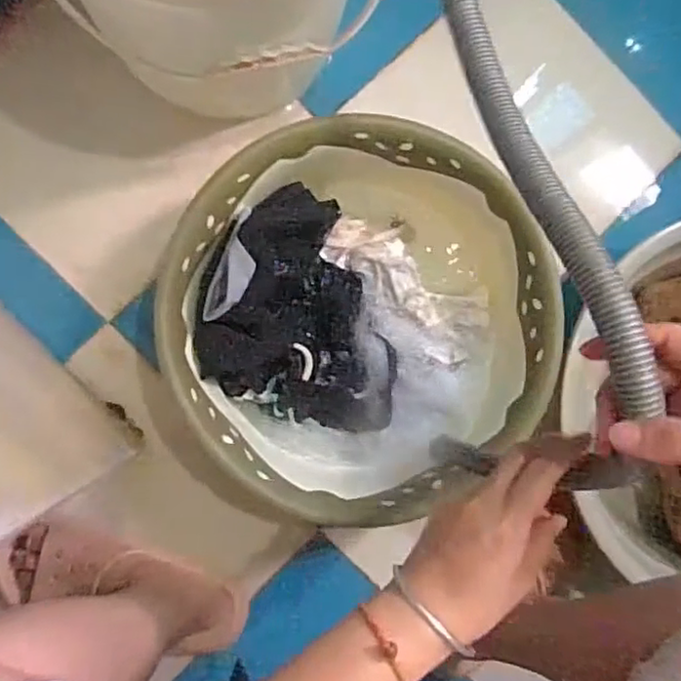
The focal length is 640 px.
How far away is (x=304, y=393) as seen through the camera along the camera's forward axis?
0.671 meters

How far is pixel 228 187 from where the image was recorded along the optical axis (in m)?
0.607

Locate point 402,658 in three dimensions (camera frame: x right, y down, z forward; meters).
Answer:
(0.035, 0.169, 0.346)

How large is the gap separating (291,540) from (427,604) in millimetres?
396

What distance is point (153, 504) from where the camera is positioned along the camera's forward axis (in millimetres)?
720

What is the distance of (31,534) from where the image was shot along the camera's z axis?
2.195ft

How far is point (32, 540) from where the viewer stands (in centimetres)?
67.1

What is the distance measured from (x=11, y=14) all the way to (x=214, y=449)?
0.500 meters

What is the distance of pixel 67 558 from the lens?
681 mm

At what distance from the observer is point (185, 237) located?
599mm

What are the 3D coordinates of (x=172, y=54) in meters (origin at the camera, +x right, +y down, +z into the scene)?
(-0.138, -0.241, 0.544)

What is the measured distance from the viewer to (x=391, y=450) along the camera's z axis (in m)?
0.699

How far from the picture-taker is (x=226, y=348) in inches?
25.33

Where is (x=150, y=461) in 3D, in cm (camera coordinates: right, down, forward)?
(-20.5, 13.3, 72.5)
